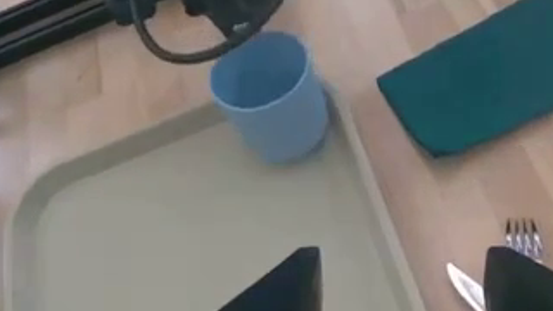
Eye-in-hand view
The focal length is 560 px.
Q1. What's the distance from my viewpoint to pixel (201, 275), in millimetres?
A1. 507 millimeters.

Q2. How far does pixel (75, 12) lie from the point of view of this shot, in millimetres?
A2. 724 millimeters.

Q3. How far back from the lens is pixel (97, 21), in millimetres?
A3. 718 millimeters.

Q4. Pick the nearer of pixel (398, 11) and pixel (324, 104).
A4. Pixel (324, 104).

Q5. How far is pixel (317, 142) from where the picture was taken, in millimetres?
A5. 521 millimeters.

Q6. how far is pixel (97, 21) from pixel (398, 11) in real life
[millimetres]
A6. 370 millimeters.

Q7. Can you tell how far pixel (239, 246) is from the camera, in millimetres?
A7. 508 millimeters.

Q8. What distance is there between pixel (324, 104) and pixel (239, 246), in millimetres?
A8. 148 millimeters.

